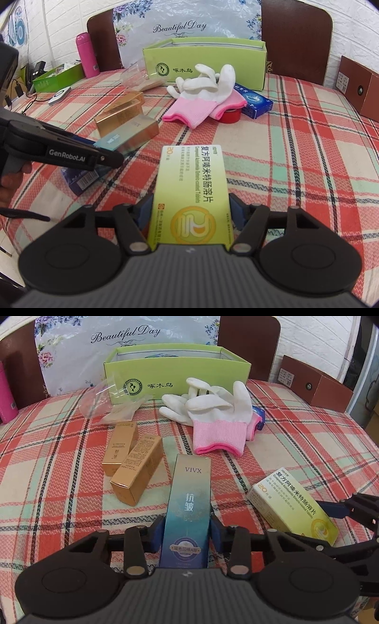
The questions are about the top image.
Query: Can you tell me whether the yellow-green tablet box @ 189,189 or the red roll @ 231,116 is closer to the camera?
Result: yellow-green tablet box
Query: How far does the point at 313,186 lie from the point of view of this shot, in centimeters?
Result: 16.7
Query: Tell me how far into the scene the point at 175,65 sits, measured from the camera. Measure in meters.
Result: 0.361
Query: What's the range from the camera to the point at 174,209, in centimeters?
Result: 12.8
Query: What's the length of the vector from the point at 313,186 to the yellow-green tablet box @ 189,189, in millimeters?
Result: 147
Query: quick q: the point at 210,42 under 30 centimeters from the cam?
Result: No
